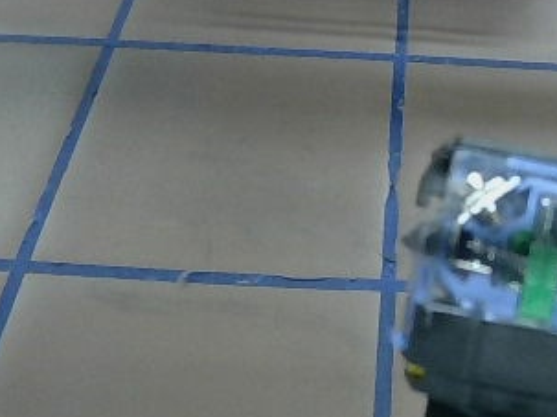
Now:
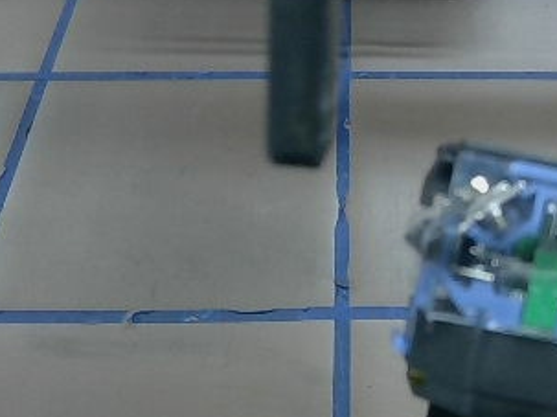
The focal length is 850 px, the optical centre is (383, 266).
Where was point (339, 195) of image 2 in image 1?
[390, 173]
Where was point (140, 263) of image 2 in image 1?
[197, 226]
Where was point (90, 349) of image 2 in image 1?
[147, 305]
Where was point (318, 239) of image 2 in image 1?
[368, 214]
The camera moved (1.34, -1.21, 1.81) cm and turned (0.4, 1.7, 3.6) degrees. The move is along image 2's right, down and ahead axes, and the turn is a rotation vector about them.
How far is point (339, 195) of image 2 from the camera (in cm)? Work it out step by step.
Same point in image 1: (390, 173)
Lens distortion: small
Corrected for the turn = (390, 173) rotated by (-0.4, -1.7, -3.6) degrees = (359, 180)
Disparity in x = 359 − 339 = 20 px
Pixels from centre = 359 − 383 = -24 px
Depth = (focal length × move right − pixels from centre × move ahead) / disparity = (850 × 1.34 − (-24) × 1.81) / 20 = (1139 − (-43.44)) / 20 = 1182.44 / 20 = 59.1 cm
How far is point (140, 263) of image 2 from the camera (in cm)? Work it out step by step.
Same point in image 1: (197, 226)
Lens distortion: small
Corrected for the turn = (197, 226) rotated by (-0.4, -1.7, -3.6) degrees = (168, 244)
Disparity in x = 168 − 140 = 28 px
Pixels from centre = 168 − 383 = -215 px
Depth = (focal length × move right − pixels from centre × move ahead) / disparity = (850 × 1.34 − (-215) × 1.81) / 28 = (1139 − (-389.15)) / 28 = 1528.15 / 28 = 54.6 cm
